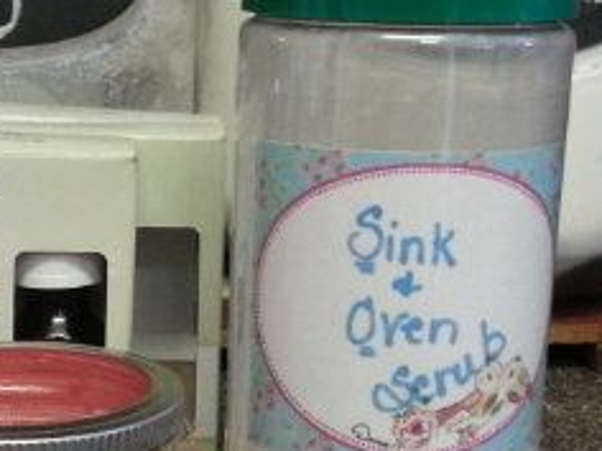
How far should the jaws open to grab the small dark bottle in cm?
2.3

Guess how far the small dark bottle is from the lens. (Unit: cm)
57.7

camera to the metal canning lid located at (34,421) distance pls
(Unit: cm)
50.4

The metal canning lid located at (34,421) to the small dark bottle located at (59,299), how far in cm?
7.8

